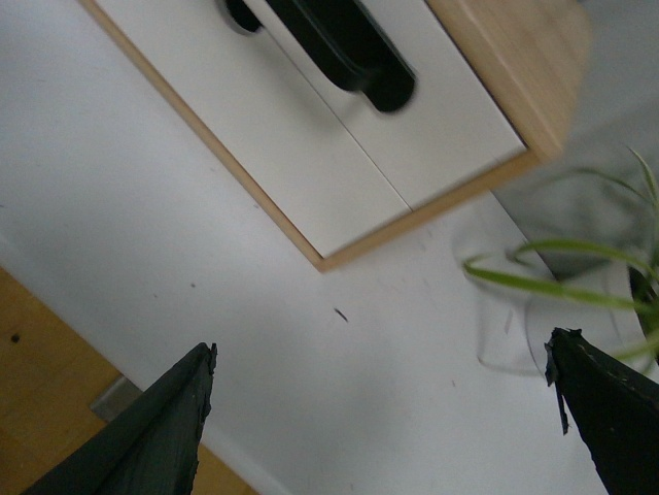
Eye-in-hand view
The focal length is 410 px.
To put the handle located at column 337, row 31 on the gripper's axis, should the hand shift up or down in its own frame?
Up.
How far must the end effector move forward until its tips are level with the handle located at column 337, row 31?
Approximately 5.9in.
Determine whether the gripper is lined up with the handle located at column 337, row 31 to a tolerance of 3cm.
no
